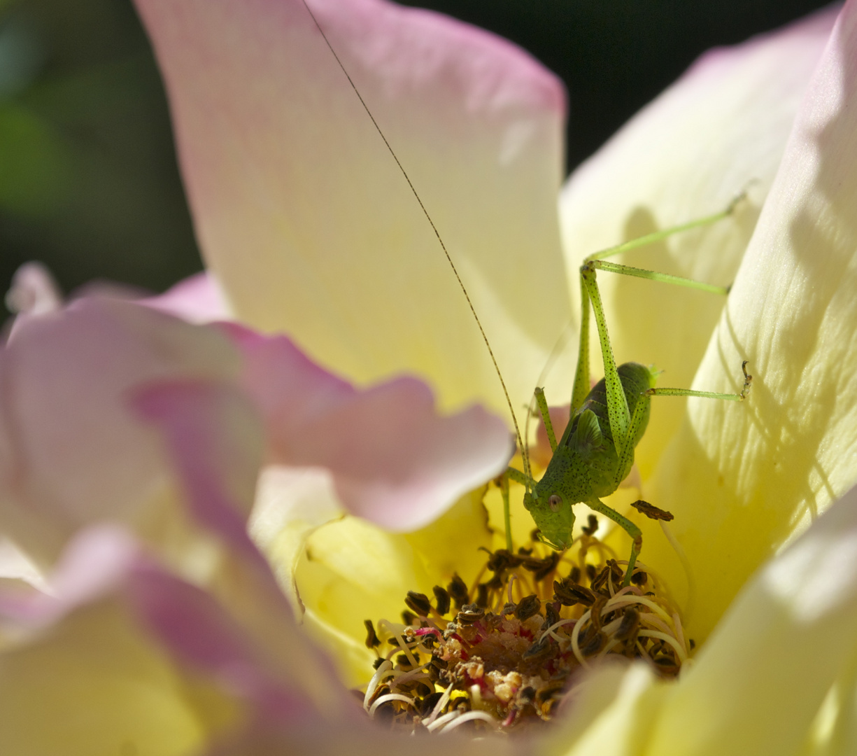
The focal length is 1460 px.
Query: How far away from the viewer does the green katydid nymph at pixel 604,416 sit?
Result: It's about 3.6 in away.
